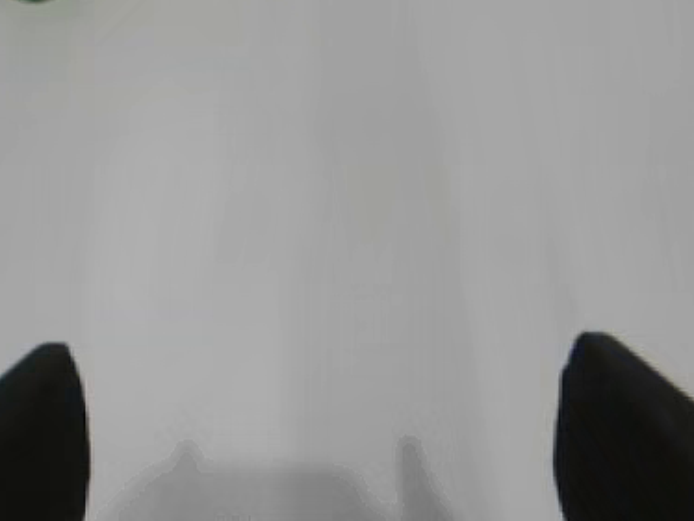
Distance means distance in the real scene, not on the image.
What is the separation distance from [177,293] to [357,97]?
4.44 inches

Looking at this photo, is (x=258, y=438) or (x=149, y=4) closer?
(x=258, y=438)

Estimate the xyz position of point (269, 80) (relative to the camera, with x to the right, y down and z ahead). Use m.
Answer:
(-0.032, -0.075, 0.375)

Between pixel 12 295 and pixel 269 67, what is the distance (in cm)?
13.9

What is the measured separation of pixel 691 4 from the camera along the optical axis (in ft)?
1.31

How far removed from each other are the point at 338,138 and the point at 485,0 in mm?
102

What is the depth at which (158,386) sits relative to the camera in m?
0.30

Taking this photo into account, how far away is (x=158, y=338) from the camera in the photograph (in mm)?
312

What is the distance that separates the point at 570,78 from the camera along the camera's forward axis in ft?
1.23

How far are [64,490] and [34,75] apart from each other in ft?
0.98

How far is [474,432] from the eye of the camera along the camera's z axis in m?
0.29

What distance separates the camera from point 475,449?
292 mm

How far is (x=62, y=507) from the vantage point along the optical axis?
111mm

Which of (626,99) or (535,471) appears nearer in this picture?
(535,471)

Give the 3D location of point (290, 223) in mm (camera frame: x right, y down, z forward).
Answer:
(-21, -14, 337)

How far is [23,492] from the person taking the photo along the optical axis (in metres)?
0.10

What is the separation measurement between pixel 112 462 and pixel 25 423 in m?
0.20

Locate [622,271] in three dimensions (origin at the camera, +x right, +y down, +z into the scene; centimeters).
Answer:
(9.8, 0.4, 32.7)

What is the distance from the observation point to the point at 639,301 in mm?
321

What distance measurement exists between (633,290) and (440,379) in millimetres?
78

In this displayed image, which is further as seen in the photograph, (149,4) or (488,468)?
(149,4)
